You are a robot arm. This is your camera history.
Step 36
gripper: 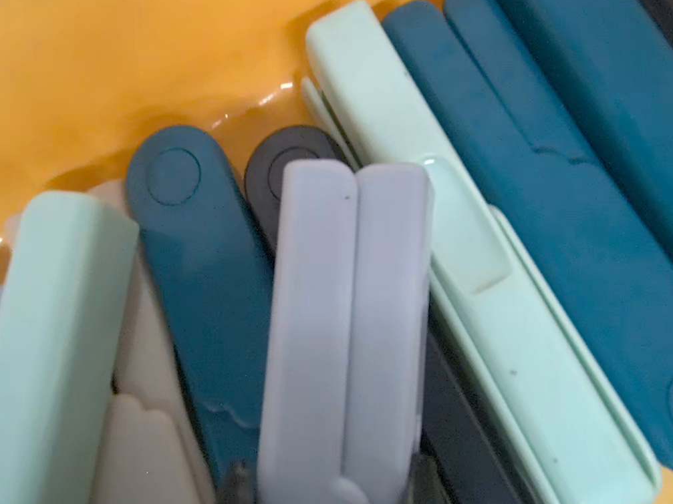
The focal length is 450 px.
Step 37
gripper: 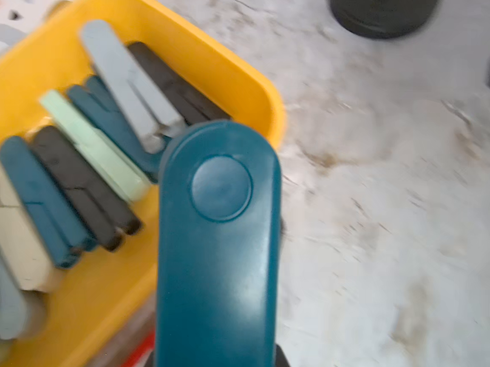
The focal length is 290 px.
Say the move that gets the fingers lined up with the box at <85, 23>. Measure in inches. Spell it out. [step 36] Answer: Left: two inches, up: three inches
